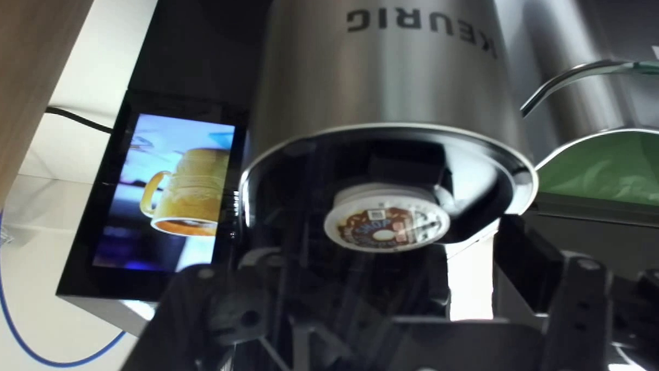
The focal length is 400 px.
Estimate how far from the lens the capsule at (387, 224) is.
Answer: Its depth is about 156 millimeters.
What distance is pixel (656, 121) from the camera at?
Answer: Depth: 244 millimeters.
Compute the depth of pixel (147, 235) in camera coordinates.
Answer: The depth is 207 millimeters.
From the viewpoint of this shot, is pixel (642, 86) under 120 millimeters away?
Answer: no
